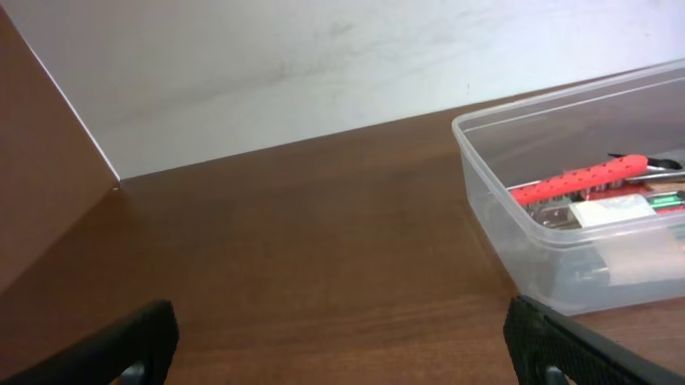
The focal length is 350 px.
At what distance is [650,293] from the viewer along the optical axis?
0.800ft

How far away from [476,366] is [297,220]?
269 millimetres

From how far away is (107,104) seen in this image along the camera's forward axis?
0.627 meters

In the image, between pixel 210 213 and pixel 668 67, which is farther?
pixel 210 213

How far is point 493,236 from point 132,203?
0.597 m

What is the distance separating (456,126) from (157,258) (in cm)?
40.5

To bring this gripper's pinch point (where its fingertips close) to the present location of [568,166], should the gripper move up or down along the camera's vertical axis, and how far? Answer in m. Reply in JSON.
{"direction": "up", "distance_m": 0.063}

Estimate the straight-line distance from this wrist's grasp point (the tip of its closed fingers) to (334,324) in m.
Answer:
0.226

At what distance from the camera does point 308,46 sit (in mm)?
554

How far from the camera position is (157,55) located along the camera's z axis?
573mm

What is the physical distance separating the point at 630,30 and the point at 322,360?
0.637 meters

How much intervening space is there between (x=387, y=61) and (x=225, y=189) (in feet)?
1.107

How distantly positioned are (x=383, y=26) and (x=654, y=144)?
0.377 metres

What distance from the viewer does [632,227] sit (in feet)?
0.669

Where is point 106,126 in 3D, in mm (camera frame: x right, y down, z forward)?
(-451, -127, 652)

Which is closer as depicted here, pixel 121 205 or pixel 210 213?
pixel 210 213

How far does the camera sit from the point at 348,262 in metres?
0.362

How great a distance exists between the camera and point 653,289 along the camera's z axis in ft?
0.792

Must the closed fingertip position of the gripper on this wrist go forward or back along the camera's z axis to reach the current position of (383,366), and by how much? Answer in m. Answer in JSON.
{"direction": "forward", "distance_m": 0.168}

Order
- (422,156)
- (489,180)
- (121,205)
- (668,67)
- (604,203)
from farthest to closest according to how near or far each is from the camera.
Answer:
1. (121,205)
2. (422,156)
3. (668,67)
4. (604,203)
5. (489,180)

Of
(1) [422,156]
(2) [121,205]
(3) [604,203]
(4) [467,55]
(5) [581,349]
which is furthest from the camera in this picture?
(2) [121,205]

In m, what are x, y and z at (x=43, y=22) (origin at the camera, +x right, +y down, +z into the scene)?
(-0.487, -0.276, 0.557)

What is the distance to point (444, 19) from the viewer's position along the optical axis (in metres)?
0.521

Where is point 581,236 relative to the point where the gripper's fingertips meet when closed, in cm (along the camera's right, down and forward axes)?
(14.5, -0.7, 11.3)

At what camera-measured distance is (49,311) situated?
42.6 centimetres

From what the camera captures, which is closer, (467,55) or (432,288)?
(432,288)

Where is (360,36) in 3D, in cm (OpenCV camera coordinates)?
(2.4, -24.5, 54.2)
